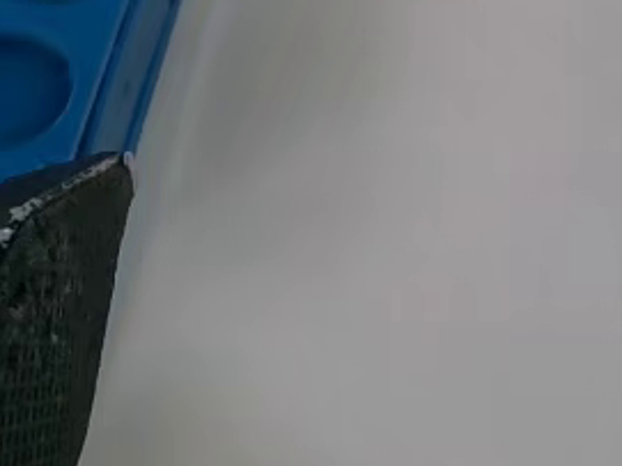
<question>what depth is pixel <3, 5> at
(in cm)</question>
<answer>About 18.6 centimetres from the camera.</answer>
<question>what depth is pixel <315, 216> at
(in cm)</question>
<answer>About 21.8 centimetres from the camera.</answer>
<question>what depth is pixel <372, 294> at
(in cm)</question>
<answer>About 21.0 centimetres from the camera.</answer>
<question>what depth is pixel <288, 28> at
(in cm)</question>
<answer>About 23.9 centimetres from the camera.</answer>
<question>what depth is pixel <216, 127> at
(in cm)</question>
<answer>About 22.7 centimetres from the camera.</answer>
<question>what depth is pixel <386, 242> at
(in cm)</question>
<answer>About 21.6 centimetres from the camera.</answer>
